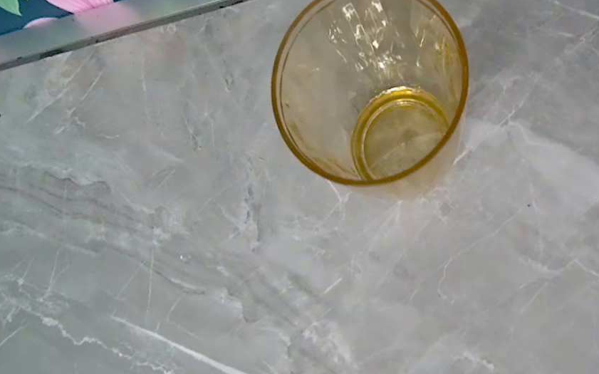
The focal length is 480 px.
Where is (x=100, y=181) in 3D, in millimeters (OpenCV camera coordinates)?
(-122, -1, 358)

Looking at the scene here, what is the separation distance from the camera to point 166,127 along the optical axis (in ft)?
1.14

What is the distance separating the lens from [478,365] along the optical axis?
24.3cm

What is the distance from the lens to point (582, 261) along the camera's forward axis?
9.19 inches

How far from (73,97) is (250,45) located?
0.13 m

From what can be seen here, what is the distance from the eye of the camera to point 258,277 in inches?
11.93

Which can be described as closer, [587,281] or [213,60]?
[587,281]

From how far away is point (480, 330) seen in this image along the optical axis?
0.25m

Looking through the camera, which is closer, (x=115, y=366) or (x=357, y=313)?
(x=357, y=313)

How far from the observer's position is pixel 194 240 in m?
0.32

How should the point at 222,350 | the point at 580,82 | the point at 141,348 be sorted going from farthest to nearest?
the point at 141,348 > the point at 222,350 > the point at 580,82

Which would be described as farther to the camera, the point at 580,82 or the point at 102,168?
the point at 102,168

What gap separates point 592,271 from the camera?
0.23 meters

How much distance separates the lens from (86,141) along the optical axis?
1.207ft

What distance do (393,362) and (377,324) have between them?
0.072ft

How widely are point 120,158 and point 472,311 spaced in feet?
0.81

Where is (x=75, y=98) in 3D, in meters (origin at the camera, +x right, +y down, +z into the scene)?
(-0.142, -0.052, 0.378)

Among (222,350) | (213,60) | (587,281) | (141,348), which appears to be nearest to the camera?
(587,281)

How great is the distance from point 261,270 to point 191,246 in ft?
0.16

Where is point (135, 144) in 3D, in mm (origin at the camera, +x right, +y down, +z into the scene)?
(-100, -24, 354)

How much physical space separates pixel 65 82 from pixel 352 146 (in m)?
0.21

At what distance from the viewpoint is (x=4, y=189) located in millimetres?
384

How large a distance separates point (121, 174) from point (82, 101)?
58 millimetres
